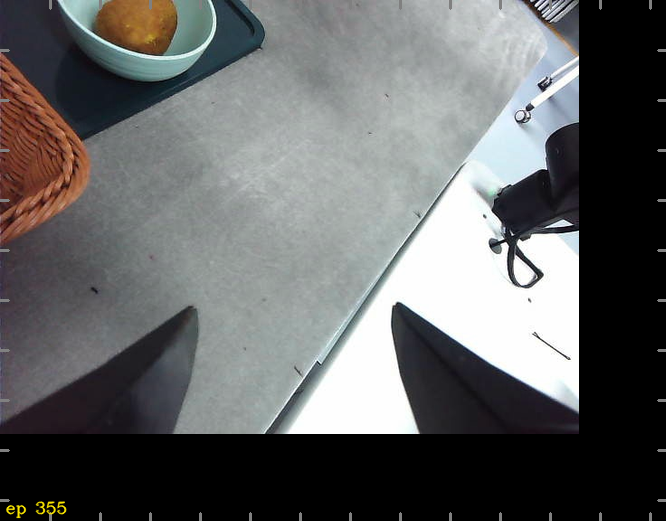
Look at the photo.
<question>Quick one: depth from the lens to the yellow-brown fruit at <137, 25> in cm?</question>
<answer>32.4</answer>
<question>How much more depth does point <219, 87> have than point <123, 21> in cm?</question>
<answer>7.5</answer>
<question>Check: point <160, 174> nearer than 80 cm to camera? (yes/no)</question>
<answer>yes</answer>
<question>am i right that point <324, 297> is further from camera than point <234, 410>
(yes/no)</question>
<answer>yes</answer>
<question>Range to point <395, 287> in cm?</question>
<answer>39.1</answer>
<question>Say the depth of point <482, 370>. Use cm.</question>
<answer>8.3</answer>
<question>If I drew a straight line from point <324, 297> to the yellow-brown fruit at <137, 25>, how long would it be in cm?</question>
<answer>26.7</answer>
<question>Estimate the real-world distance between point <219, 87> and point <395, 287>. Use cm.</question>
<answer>25.6</answer>
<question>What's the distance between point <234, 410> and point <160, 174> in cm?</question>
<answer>18.8</answer>
